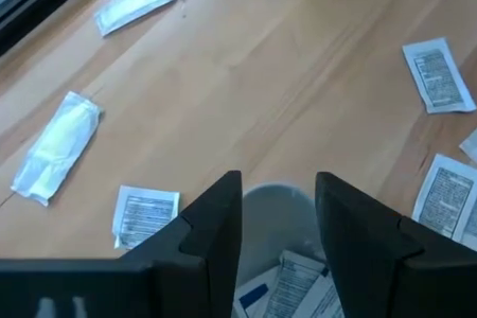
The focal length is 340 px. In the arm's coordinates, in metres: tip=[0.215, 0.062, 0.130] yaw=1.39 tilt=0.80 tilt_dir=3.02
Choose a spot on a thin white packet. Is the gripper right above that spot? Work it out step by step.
Thin white packet: pixel (133, 5)
Spot straight below the gripper: (280, 239)
Error right in the image ≈ -0.127 m
Error up in the image ≈ 0.212 m
Image right, in the arm's axes = (cos(yaw), sin(yaw)) = (cos(1.39), sin(1.39)) = (0.180, 0.984)
Image up, in the arm's axes = (-sin(yaw), cos(yaw)) = (-0.984, 0.180)
Move = error right × image right + error up × image up = -0.127 × (0.180, 0.984) + 0.212 × (-0.984, 0.180) = (-0.231, -0.087) m
Target = tip + move = (0.215, 0.062) + (-0.231, -0.087) = (-0.016, -0.025) m
Distance to move = √((-0.231)² + (-0.087)²) = 0.247 m
Lined up (within 0.02 m)? 0.247 ≥ 0.02, so no
